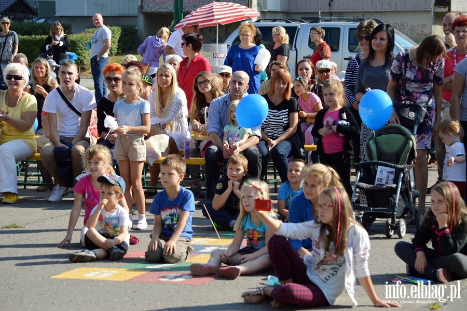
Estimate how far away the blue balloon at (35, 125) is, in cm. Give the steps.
Edge pixels: (37, 118), (34, 131)
Actual size: about 22.9 cm
Size in pixels = sqrt((37 - 34)^2 + (131 - 118)^2) = 13 px
Focal length: about 1120 px
Depth = focal length * actual size / size in pixels = 1120 * 22.9 / 13 = 1972.9 cm
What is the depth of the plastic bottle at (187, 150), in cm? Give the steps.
Edge pixels: (186, 140), (186, 159)
Actual size: about 27.1 cm
Size in pixels = 159 - 140 = 19 px
Depth = focal length * actual size / size in pixels = 1120 * 27.1 / 19 = 1597.5 cm
